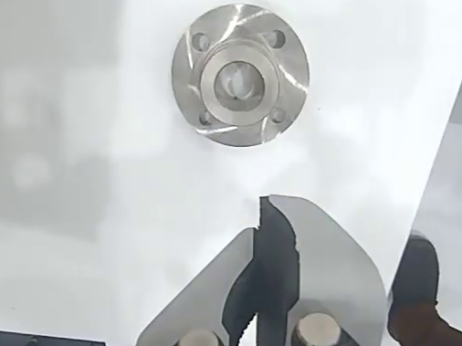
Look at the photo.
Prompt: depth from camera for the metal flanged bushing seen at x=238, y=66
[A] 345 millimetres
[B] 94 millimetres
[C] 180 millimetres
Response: [C] 180 millimetres

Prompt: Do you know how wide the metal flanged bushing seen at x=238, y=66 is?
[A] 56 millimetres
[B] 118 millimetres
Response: [A] 56 millimetres

